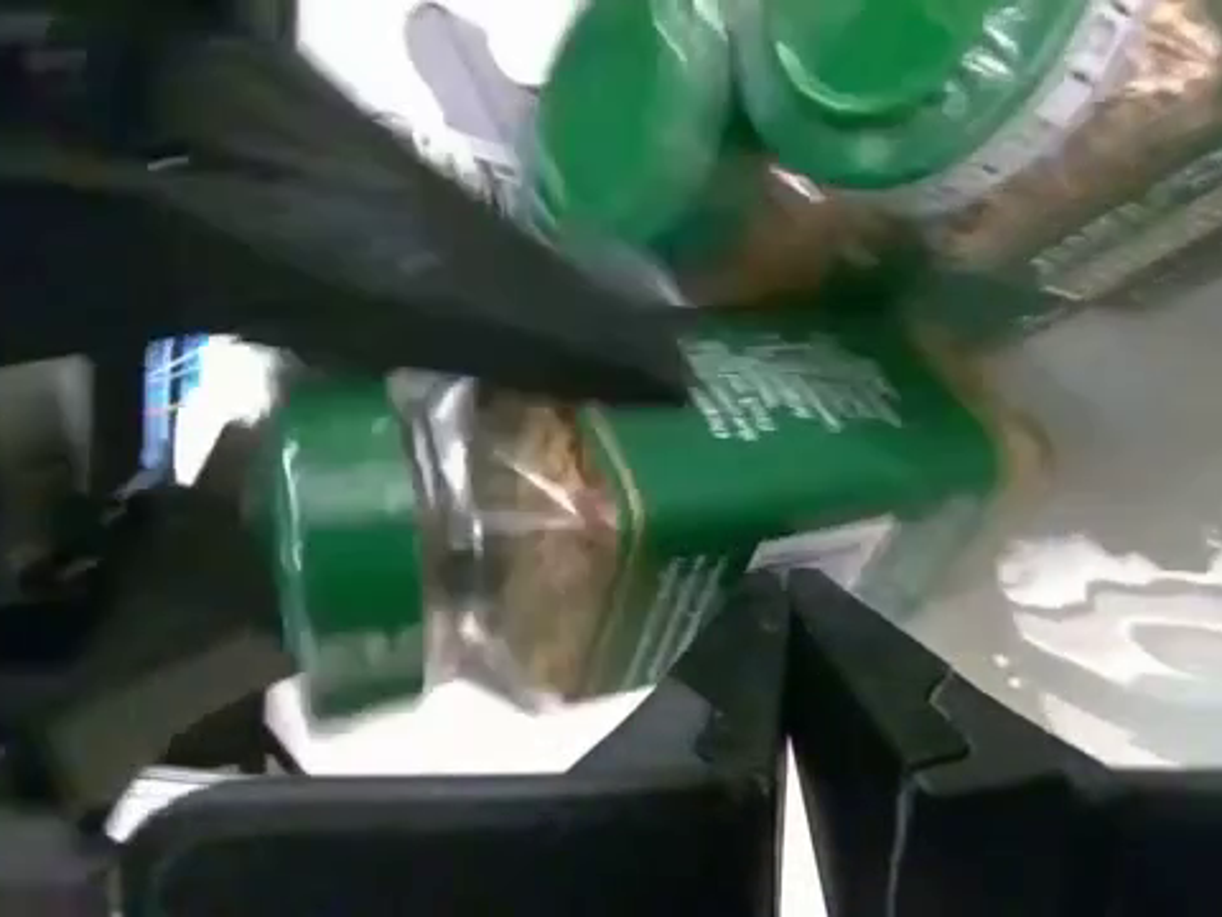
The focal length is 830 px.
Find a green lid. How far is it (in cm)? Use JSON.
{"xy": [344, 518], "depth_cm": 8.9}
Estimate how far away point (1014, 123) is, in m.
0.087
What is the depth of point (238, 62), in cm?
9.6
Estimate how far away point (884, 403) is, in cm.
12.0
